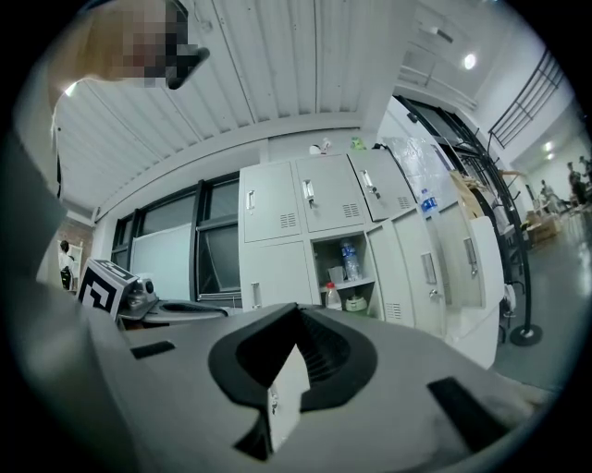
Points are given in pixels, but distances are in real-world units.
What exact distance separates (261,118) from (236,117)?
285 mm

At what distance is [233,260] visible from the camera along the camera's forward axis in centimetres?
142.6

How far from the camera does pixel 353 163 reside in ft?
2.156

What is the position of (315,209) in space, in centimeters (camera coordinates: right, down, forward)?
(8.8, -11.9, 61.9)

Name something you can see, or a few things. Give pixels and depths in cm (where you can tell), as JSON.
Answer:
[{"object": "red-capped bottle", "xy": [332, 295], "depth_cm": 53.0}, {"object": "green container", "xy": [354, 301], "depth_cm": 51.1}, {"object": "clear water bottle", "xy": [349, 260]}]

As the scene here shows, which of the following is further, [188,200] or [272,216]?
[188,200]

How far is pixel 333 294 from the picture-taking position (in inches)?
20.91

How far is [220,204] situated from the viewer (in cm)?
162.7

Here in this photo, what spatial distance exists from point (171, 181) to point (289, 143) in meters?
1.717

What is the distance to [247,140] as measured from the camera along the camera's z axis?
1.330 m

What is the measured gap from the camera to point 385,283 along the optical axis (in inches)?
19.12

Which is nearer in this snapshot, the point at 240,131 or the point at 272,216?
the point at 272,216

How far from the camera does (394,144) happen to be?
68.5cm

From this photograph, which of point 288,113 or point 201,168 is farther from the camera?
point 201,168

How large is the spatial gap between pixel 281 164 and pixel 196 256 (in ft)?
4.539

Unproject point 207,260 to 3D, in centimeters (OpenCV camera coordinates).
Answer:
(-102.0, 29.4, 144.0)

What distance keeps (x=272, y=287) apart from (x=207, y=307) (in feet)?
1.284

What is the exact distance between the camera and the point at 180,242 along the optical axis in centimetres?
153.4
